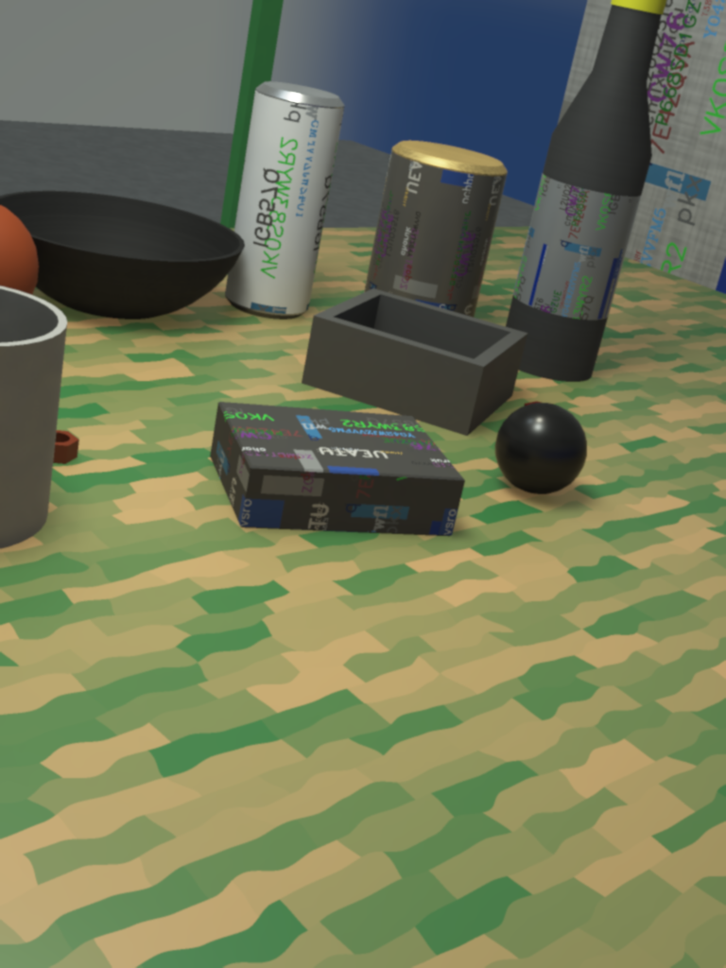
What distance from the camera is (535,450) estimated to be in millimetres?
573

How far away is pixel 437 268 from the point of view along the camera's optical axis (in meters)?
0.79

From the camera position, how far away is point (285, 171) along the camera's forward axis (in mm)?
741

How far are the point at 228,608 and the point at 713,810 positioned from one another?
17.4 centimetres

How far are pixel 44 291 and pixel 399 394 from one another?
0.21 meters

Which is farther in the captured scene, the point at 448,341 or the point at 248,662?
the point at 448,341

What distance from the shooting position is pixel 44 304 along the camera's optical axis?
469 millimetres

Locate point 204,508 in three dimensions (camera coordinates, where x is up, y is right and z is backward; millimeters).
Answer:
(-10, -64, -516)

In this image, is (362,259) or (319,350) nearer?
(319,350)

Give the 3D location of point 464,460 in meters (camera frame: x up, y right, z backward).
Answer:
(0.011, 0.050, -0.621)

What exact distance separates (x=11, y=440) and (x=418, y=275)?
0.40 meters

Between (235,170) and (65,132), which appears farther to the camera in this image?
(65,132)

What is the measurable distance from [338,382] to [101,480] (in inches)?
7.28

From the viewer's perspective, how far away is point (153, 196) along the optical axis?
4.64 metres

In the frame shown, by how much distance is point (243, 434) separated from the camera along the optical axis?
0.52 m

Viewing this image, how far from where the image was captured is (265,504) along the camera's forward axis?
19.84 inches

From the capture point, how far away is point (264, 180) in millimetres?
746
